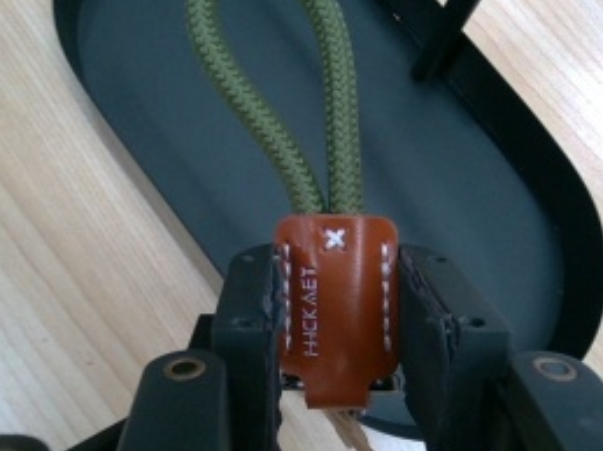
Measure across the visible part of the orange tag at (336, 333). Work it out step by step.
Physical size ≈ 3.7 cm
Opposite edges: (336, 215), (336, 407)
Apparent size = 407 − 215 = 192 px
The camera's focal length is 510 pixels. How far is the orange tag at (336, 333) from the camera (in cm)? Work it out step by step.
Distance from the camera = focal length × physical size ÷ apparent size = 510 × 3.7 ÷ 192 = 9.8 cm
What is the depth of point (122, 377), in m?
0.222
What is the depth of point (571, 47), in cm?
26.6
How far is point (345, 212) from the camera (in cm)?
10.3
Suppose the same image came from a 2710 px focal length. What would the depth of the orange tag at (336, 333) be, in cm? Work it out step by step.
Distance from the camera = focal length × physical size ÷ apparent size = 2710 × 3.7 ÷ 192 = 52.2 cm
